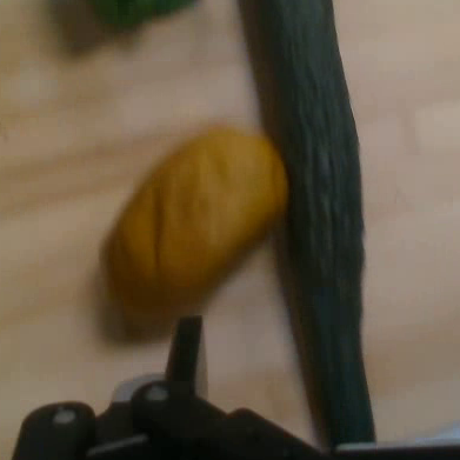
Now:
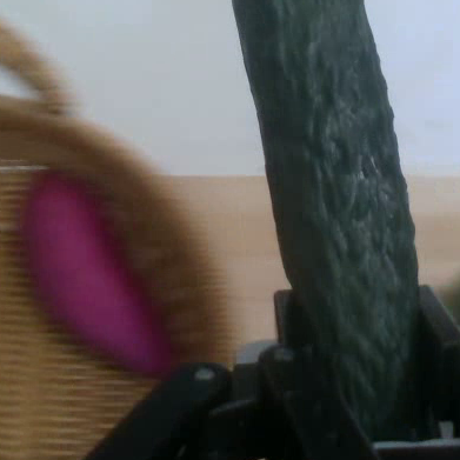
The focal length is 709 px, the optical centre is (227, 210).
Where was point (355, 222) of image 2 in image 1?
moved
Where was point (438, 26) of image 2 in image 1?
out of view
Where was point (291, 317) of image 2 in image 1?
moved
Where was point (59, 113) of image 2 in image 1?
out of view
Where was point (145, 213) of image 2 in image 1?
out of view
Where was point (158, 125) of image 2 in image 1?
out of view
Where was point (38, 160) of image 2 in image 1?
out of view
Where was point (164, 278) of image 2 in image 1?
out of view
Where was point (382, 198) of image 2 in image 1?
moved
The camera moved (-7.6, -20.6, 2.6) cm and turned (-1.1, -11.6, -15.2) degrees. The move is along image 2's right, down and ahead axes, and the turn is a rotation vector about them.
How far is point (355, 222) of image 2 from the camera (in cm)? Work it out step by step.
In image 1: it moved, so can't triangulate
Depth by eye ≈ 14.6 cm
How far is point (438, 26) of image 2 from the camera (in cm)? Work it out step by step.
In image 1: out of view, so can't triangulate
Depth by eye ≈ 41.1 cm
